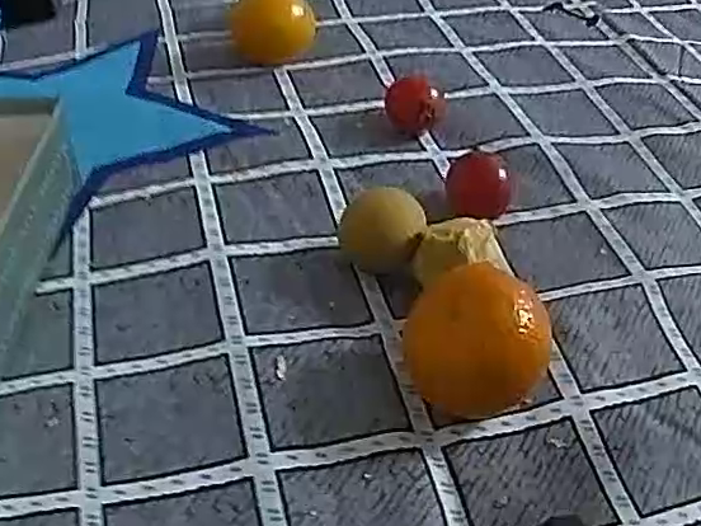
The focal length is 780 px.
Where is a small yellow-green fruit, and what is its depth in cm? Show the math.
Location: (381, 228)
Edges: (360, 268), (402, 189)
Apparent size = √((402 − 360)² + (268 − 189)²) = 89 px
True size ≈ 2.6 cm
Depth = focal length × true size ÷ apparent size = 780 × 2.6 ÷ 89 = 22.8 cm
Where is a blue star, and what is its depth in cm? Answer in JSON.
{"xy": [121, 125], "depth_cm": 29.4}
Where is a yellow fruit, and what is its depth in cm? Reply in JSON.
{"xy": [268, 22], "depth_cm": 30.8}
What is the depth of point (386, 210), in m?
0.219
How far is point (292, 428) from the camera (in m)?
0.194
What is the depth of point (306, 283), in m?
0.231
